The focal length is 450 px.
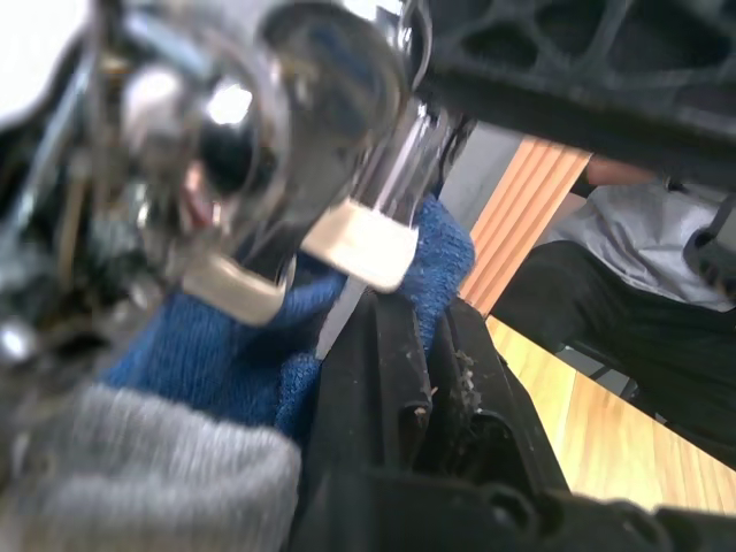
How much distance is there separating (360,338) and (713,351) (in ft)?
3.224

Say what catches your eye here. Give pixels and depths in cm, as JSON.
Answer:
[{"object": "blue ankle sock", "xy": [231, 344], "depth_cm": 7.2}]

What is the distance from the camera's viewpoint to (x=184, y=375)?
70mm

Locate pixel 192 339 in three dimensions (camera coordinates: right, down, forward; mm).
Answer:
(-27, 10, 70)

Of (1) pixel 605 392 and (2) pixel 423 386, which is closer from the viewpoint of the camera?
(2) pixel 423 386

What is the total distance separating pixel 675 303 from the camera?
0.856 metres

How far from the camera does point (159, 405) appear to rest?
2.48 inches

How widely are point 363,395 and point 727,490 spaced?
0.493 meters

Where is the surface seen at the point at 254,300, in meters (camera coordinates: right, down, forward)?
(-0.016, 0.004, 0.065)

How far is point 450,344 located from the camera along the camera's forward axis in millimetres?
71

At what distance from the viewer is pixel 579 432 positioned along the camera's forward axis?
390 millimetres

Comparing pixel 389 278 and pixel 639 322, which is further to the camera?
pixel 639 322

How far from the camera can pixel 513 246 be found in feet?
1.066

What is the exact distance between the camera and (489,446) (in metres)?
0.061

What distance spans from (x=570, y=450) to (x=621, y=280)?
65.3 cm

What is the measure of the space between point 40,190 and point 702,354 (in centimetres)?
102.7

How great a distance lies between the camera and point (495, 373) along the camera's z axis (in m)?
0.068
